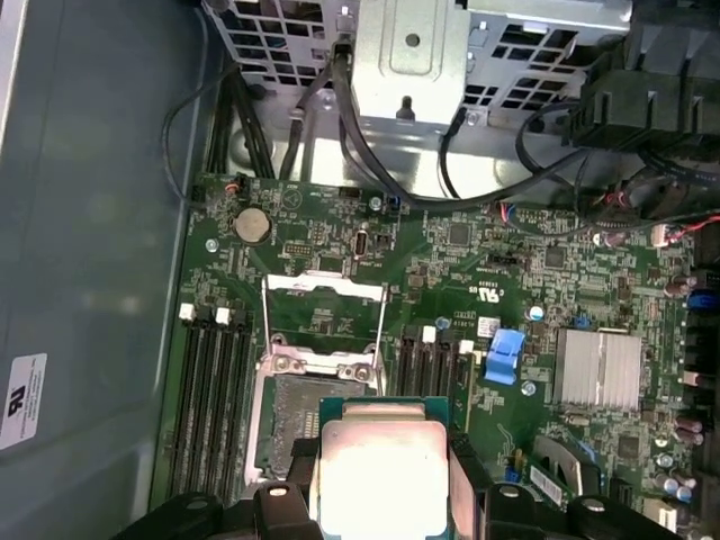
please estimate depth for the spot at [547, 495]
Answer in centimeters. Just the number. 20.9
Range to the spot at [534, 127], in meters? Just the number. 0.288
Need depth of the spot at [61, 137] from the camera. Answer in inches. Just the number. 5.7
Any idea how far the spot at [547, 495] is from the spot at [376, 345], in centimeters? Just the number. 11.1
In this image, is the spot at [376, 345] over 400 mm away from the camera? no
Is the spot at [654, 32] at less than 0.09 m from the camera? no
